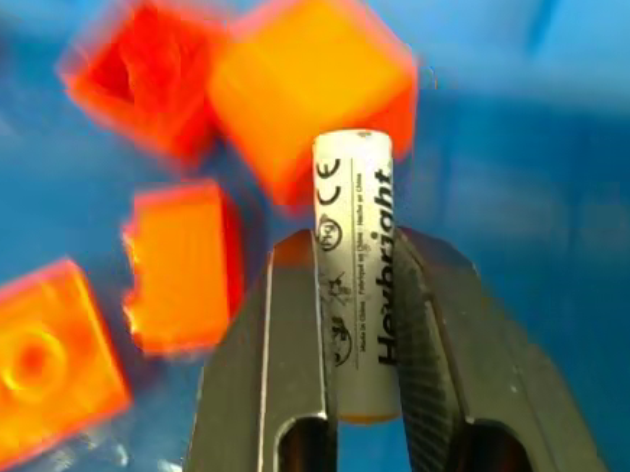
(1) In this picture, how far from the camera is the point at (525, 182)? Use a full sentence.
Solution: In camera coordinates, the point at (525, 182) has a depth of 13.2 centimeters.
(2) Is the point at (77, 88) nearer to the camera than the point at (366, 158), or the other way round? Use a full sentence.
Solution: Of the point at (77, 88) and the point at (366, 158), the one nearer the lens is the point at (366, 158).
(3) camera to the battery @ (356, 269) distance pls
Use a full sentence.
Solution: The z-distance from the camera to the battery @ (356, 269) is 9.4 centimeters.
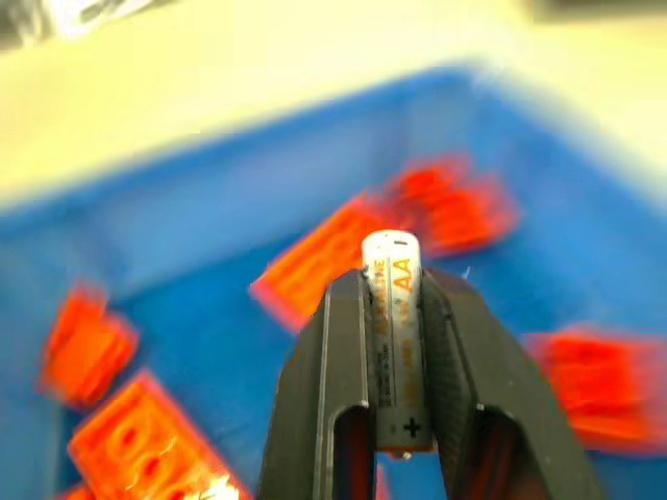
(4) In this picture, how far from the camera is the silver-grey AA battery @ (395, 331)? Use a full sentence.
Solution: In camera coordinates, the silver-grey AA battery @ (395, 331) has a depth of 8.3 centimeters.
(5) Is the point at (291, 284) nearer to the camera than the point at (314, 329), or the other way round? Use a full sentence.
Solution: Of the point at (291, 284) and the point at (314, 329), the one nearer the lens is the point at (314, 329).
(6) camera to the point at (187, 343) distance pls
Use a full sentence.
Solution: The z-distance from the camera to the point at (187, 343) is 18.1 centimeters.
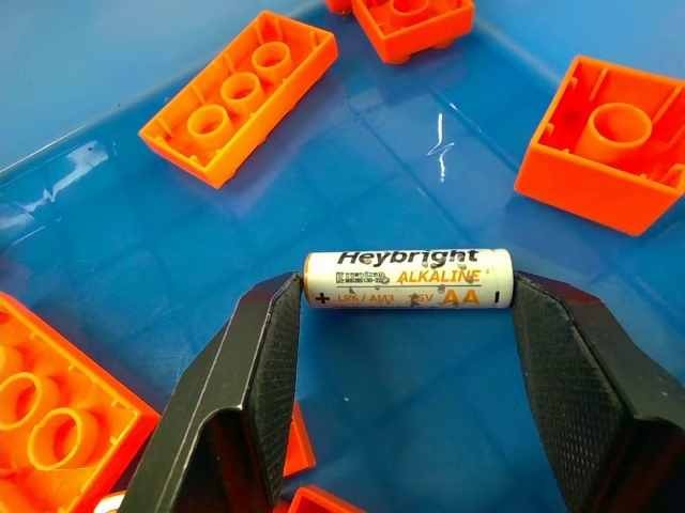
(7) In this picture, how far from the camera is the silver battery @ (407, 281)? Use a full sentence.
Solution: In camera coordinates, the silver battery @ (407, 281) has a depth of 10.1 centimeters.
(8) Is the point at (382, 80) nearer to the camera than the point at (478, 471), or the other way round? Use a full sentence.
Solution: Of the point at (382, 80) and the point at (478, 471), the one nearer the lens is the point at (478, 471).
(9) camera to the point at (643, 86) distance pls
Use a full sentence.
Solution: The z-distance from the camera to the point at (643, 86) is 10.4 centimeters.
